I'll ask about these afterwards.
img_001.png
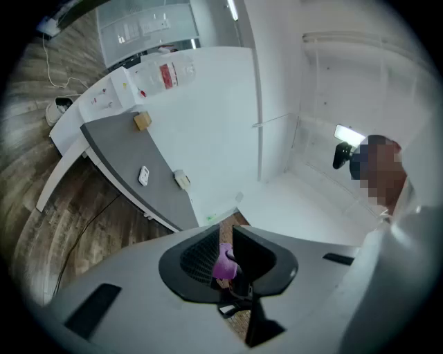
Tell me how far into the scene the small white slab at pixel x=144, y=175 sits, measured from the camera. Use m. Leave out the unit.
0.44
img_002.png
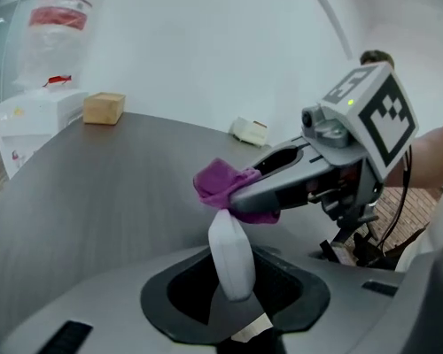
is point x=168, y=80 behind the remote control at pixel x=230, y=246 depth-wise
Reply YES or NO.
YES.
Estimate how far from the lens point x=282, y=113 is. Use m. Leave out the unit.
0.93
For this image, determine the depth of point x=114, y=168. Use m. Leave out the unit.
0.21
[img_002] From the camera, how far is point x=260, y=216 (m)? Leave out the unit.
0.14
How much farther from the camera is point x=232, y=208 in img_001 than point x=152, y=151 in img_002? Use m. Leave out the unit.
1.75
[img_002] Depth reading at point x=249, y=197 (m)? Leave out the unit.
0.12
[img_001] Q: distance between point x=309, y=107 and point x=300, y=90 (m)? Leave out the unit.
0.36
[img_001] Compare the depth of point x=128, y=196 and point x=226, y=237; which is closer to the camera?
point x=128, y=196
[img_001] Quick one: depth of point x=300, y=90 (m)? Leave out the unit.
1.37
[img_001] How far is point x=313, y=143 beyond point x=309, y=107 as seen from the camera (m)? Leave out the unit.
0.25
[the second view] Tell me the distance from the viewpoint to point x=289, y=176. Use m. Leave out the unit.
0.10
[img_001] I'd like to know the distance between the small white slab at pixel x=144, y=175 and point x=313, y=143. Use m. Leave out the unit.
2.61
